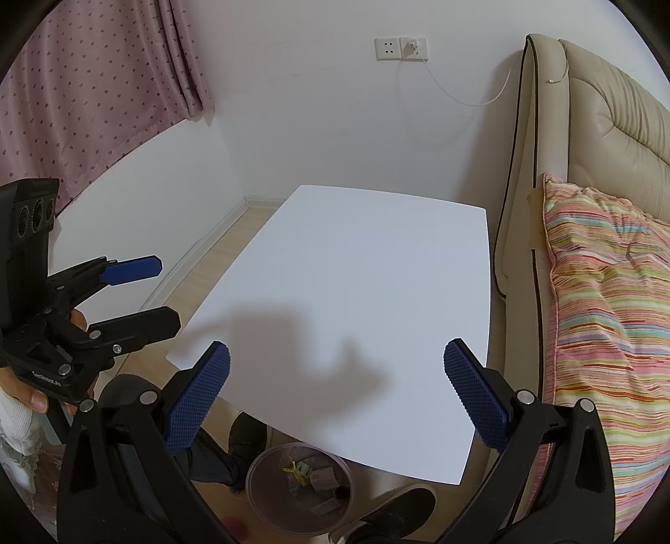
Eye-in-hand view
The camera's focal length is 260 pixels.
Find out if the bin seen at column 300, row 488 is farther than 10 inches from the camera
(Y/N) Y
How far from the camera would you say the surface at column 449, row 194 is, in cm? 90.3 centimetres
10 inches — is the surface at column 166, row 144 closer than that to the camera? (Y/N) N
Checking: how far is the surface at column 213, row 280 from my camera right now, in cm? 105.4 centimetres
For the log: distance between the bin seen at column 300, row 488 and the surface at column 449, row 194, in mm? 1082 millimetres
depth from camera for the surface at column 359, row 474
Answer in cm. 50.2 centimetres
